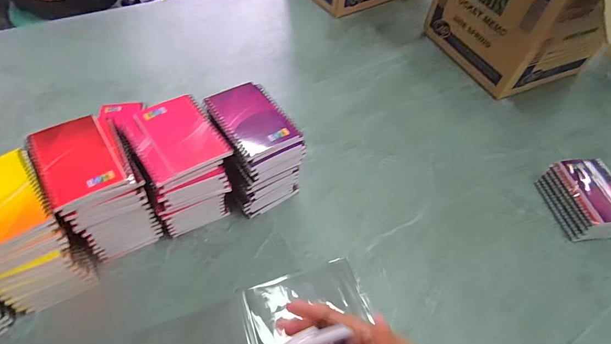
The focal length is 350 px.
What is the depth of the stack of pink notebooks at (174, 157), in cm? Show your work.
Opposite edges: (124, 104), (192, 230)
Physical size ≈ 21.5 cm
Size in pixels = √((192 - 124)² + (230 - 104)²) = 143 px
Depth = focal length · physical size / size in pixels = 350 · 21.5 / 143 = 52.6 cm
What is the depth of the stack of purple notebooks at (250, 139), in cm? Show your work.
Opposite edges: (240, 84), (276, 206)
Physical size ≈ 19.6 cm
Size in pixels = √((276 - 240)² + (206 - 84)²) = 127 px
Depth = focal length · physical size / size in pixels = 350 · 19.6 / 127 = 54.0 cm
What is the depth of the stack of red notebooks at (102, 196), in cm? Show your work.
Opposite edges: (67, 121), (122, 255)
Physical size ≈ 20.3 cm
Size in pixels = √((122 - 67)² + (255 - 121)²) = 145 px
Depth = focal length · physical size / size in pixels = 350 · 20.3 / 145 = 49.0 cm
